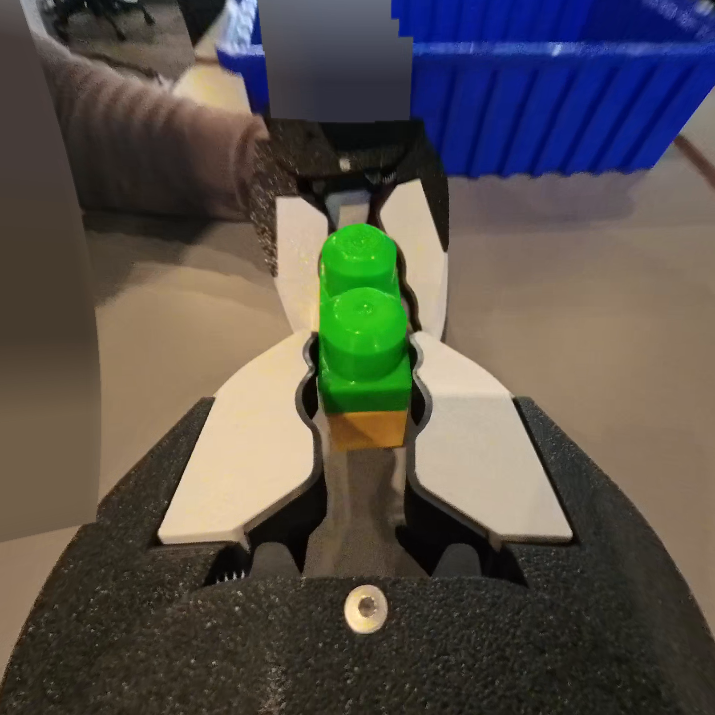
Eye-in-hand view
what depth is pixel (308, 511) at Approx. 70 mm
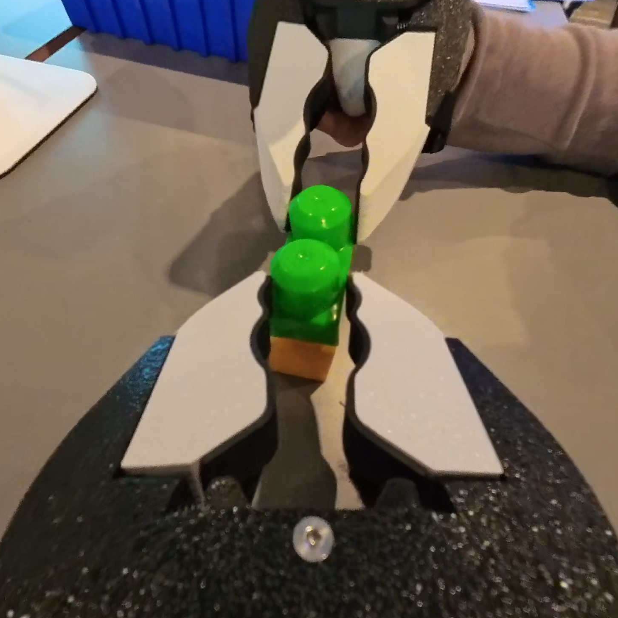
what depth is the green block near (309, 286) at Approx. 123 mm
